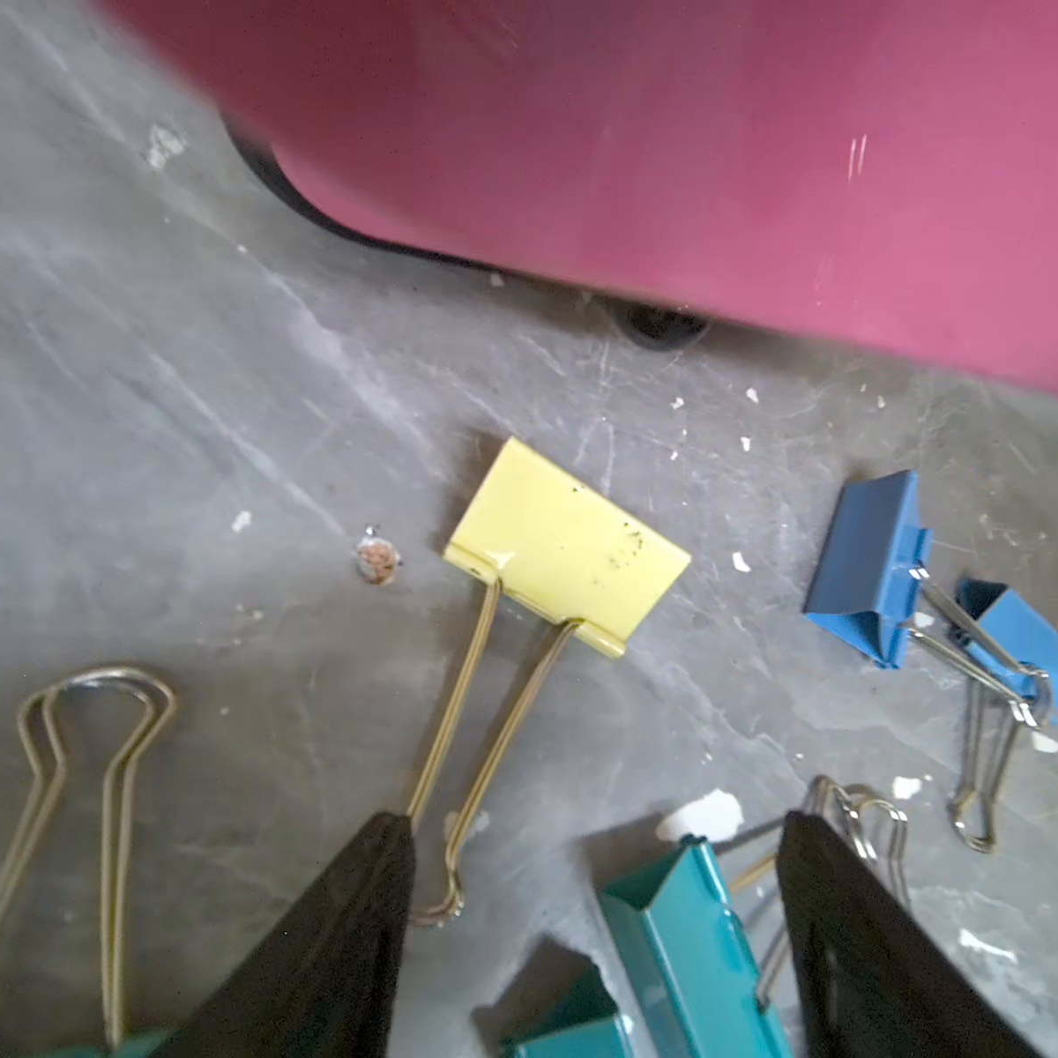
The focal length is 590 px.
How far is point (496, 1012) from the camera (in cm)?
12.6
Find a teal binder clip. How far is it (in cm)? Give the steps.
Position in the image: (674, 923)
Endpoints: (633, 988), (749, 943)
Size in pixels = √((749 − 633)² + (988 − 943)²) = 124 px
True size ≈ 2.9 cm
Depth = focal length × true size ÷ size in pixels = 590 × 2.9 ÷ 124 = 13.8 cm
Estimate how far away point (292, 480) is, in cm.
13.4
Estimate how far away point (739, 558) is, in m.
0.18
